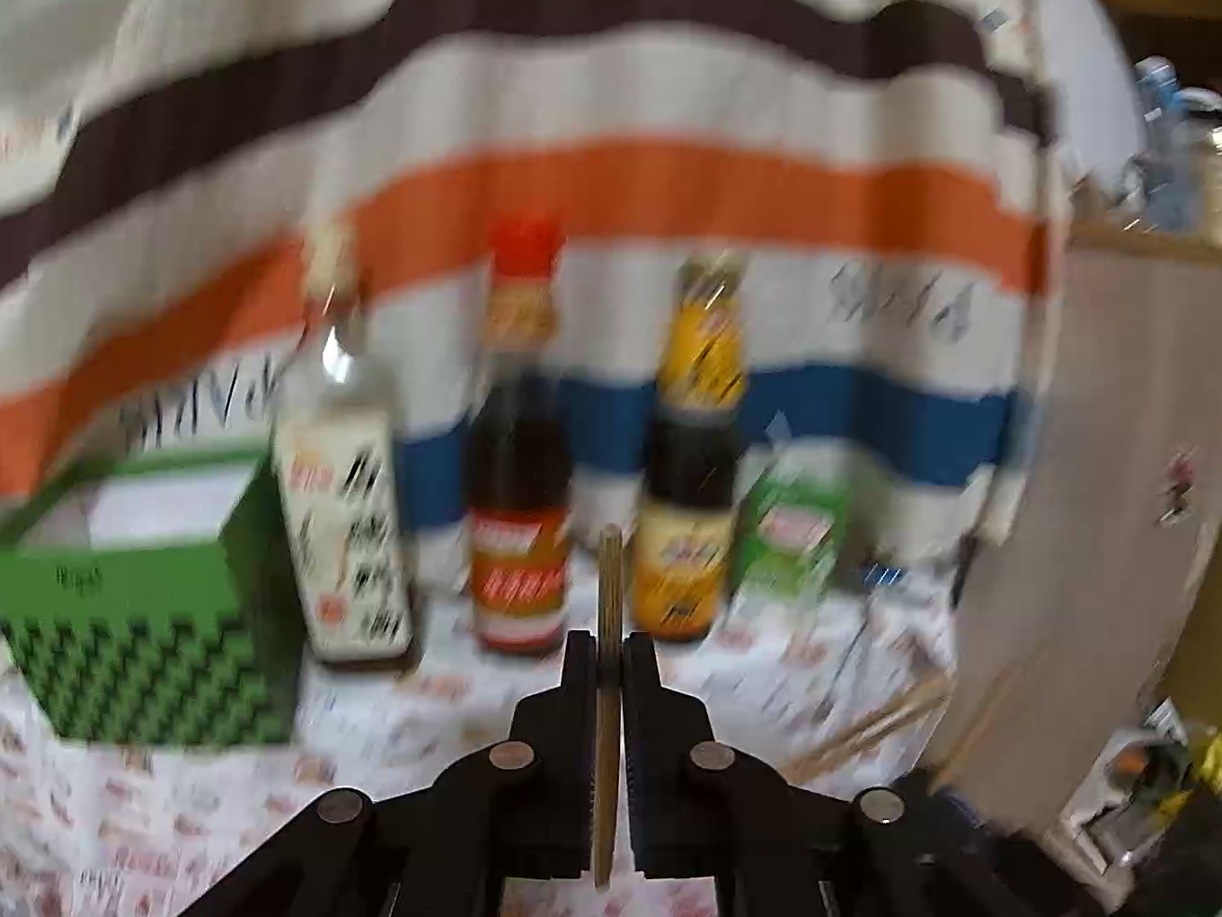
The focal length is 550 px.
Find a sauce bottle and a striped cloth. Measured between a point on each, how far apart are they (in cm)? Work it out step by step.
Sauce bottle: at (516, 450), depth ≈ 28.6 cm
Striped cloth: at (371, 84), depth ≈ 22.2 cm
Gap in the image plane ≈ 22.2 cm
Depth gap = 28.6 − 22.2 = 6.4 cm
Total distance = √(gap in the image plane² + depth gap²) = √(22.2² + 6.4²) = 23.1 cm
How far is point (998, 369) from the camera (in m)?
0.319
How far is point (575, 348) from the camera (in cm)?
31.4
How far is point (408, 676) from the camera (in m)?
0.309
